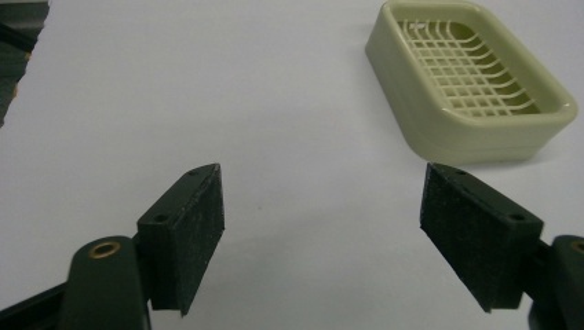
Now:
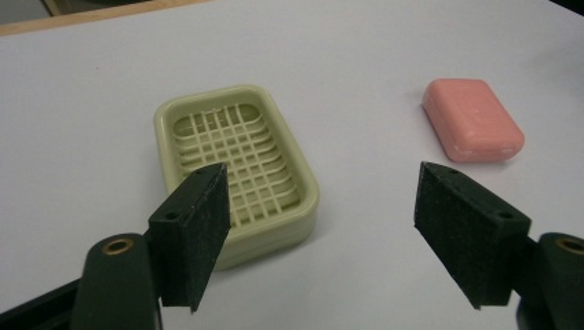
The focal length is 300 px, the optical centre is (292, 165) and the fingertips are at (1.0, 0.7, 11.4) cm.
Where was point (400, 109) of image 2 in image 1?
out of view
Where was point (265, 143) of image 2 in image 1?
[483, 60]
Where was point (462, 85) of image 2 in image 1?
out of view
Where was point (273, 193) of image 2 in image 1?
[504, 104]
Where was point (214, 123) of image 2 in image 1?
[425, 34]
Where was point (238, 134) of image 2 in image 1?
[453, 48]
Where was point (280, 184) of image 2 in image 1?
[509, 98]
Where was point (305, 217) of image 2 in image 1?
[560, 125]
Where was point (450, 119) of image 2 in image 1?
out of view
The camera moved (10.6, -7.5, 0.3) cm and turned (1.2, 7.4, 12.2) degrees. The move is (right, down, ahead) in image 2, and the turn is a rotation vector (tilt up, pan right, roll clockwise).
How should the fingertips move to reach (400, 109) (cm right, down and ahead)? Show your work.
In image 1: out of view, so can't triangulate
Depth by eye ~ 27.3 cm
Right of the camera = (x - centre x) * depth / focal length = (400 - 292) * 27.3 / 300 = 9.8 cm
Down from the camera = (y - centre y) * depth / focal length = (109 - 165) * 27.3 / 300 = -5.1 cm
Offset = (right, down, depth) - fingertips = (9.8, -5.1, 27.3) - (1.0, 0.7, 11.4) = (8.8, -5.8, 15.9) cm
Would the fingertips close on that exact spot? no
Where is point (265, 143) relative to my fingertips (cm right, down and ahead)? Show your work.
In image 1: (483, 60)
Lens distortion: small
With the camera's turn undone = (483, 60) rotated by (-1.2, -7.4, -12.2) degrees = (408, 42)
Shift in x = 408 - 265 = 143 px
Pixels from centre = 408 - 292 = 116 px
Depth = (focal length * move right - pixels from centre * move ahead) / shift = (300 * 10.6 - 116 * 0.3) / 143 = (3180 - 34.8) / 143 = 3145.2 / 143 = 22.0 cm
Right of the camera = (x - centre x) * depth / focal length = (265 - 292) * 22.0 / 300 = -2.0 cm
Down from the camera = (y - centre y) * depth / focal length = (143 - 165) * 22.0 / 300 = -1.6 cm
Offset = (right, down, depth) - fingertips = (-2.0, -1.6, 22.0) - (1.0, 0.7, 11.4) = (-3.0, -2.3, 10.6) cm
Would the fingertips close on that exact spot? no
